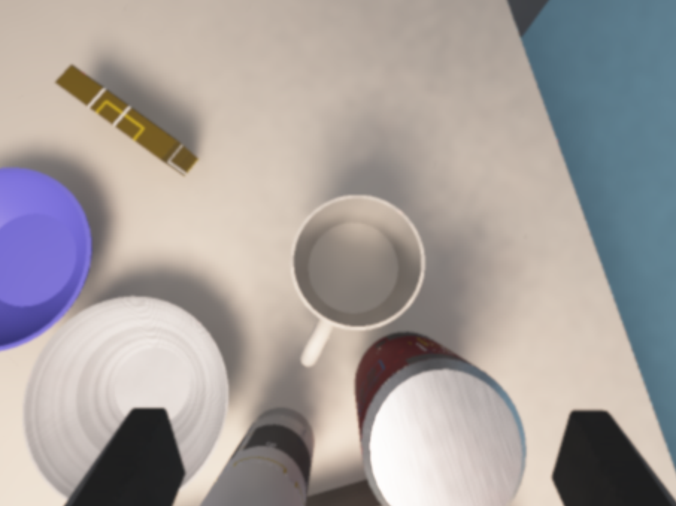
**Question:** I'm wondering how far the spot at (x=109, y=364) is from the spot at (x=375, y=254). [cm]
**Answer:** around 20.2cm

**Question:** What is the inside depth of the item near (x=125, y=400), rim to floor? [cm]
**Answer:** around 3.4cm

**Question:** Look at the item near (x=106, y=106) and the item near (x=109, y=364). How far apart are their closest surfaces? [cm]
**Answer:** around 9.0cm

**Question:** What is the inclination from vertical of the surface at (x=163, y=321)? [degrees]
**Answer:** around 47 deg

